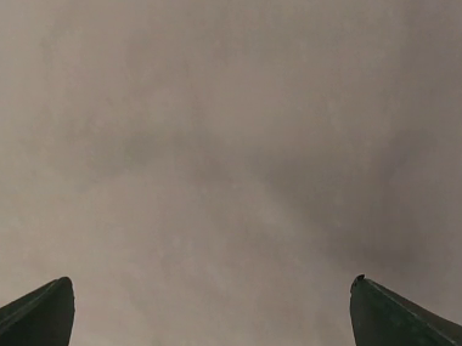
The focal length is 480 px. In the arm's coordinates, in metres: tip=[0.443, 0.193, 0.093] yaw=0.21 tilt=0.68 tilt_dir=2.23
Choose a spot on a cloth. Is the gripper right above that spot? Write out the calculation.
Cloth: pixel (207, 126)
Where the gripper would land: (267, 227)
Offset right in the picture ≈ -0.028 m
Offset up in the picture ≈ 0.045 m
Picture right, in the arm's axes = (cos(yaw), sin(yaw)) = (cos(0.21), sin(0.21)) = (0.978, 0.208)
Picture up, in the arm's axes = (-sin(yaw), cos(yaw)) = (-0.208, 0.978)
Move = offset right × picture right + offset up × picture up = -0.028 × (0.978, 0.208) + 0.045 × (-0.208, 0.978) = (-0.037, 0.038) m
Goal = tip + move = (0.443, 0.193) + (-0.037, 0.038) = (0.406, 0.231) m
Distance to move = √((-0.037)² + 0.038²) = 0.053 m
Lined up (within 0.02 m)? 0.053 ≥ 0.02, so no
